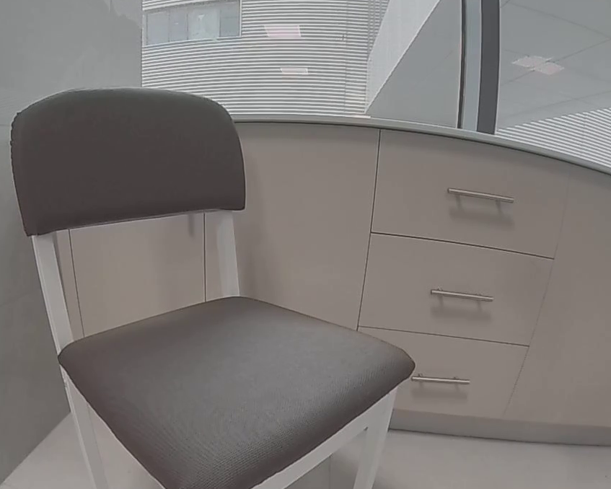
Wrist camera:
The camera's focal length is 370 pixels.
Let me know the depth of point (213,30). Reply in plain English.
The depth of point (213,30) is 52.6 in.
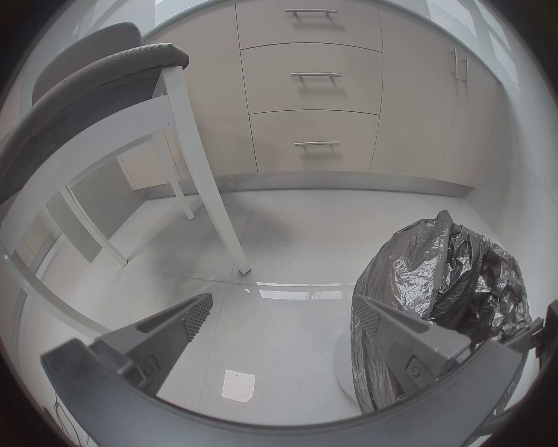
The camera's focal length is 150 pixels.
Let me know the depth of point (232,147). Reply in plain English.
The depth of point (232,147) is 20.9 in.
